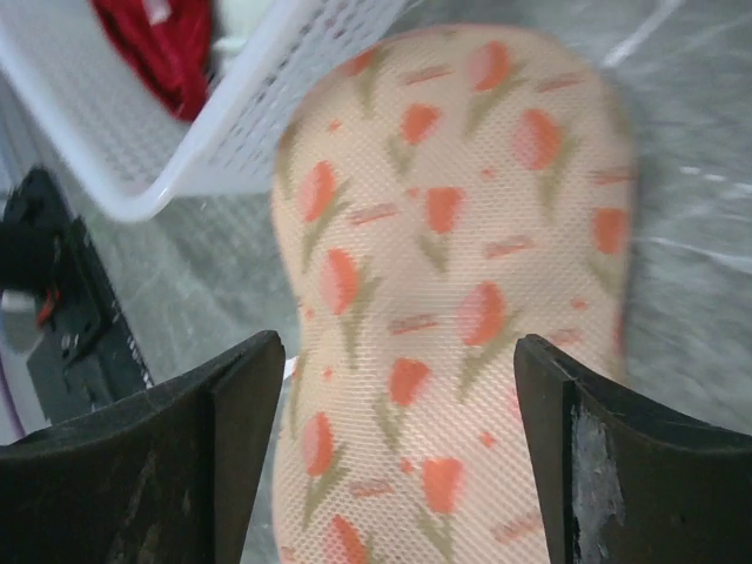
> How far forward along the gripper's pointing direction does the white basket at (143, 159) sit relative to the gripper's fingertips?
170 mm
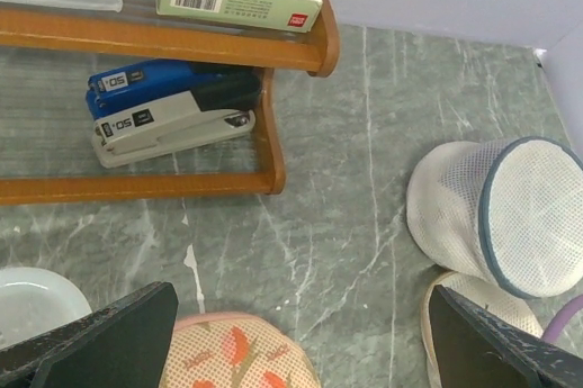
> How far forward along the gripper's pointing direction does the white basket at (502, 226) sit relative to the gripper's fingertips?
223 mm
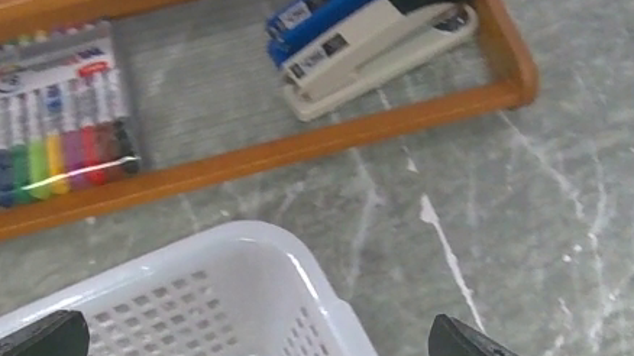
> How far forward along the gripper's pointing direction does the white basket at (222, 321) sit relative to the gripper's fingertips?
112 mm
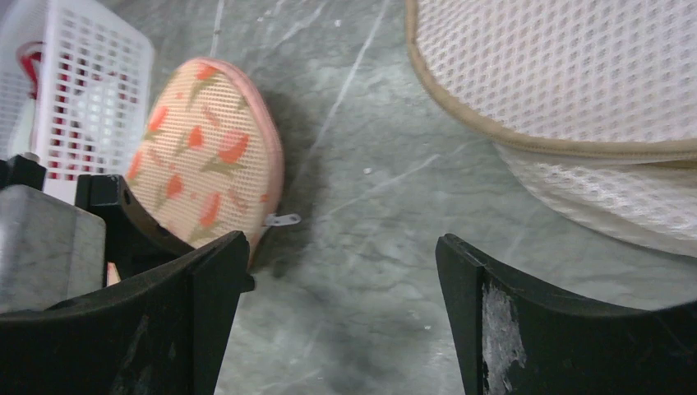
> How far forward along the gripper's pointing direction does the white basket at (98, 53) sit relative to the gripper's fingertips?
258 mm
